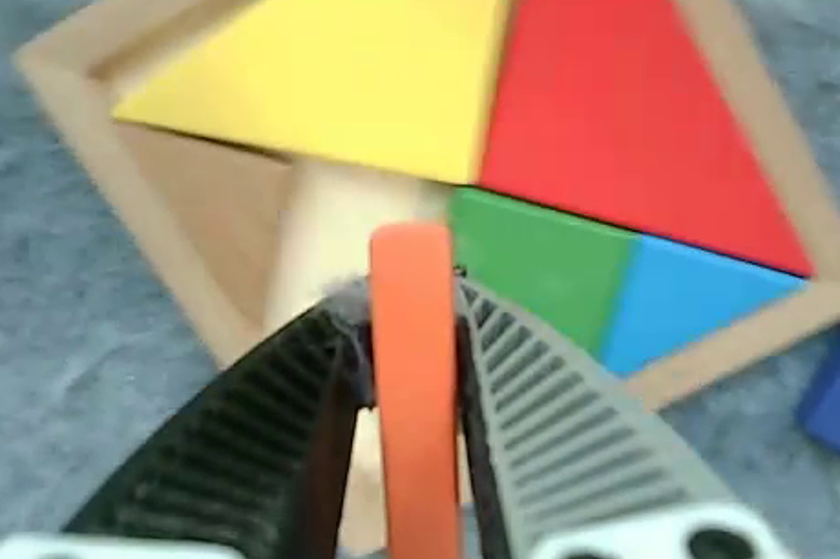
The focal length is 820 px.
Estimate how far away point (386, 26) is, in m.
0.150
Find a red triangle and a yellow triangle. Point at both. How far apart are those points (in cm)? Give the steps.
Red triangle: at (614, 126), depth ~ 15.3 cm
Yellow triangle: at (362, 63), depth ~ 15.1 cm
Offset in the image plane ~ 4.8 cm
Depth offset = 15.3 - 15.1 = 0.2 cm
Total distance = sqrt(offset in the image plane**2 + depth offset**2) = sqrt(4.8**2 + 0.2**2) = 4.8 cm
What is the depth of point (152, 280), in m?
0.170
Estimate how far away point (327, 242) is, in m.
0.165
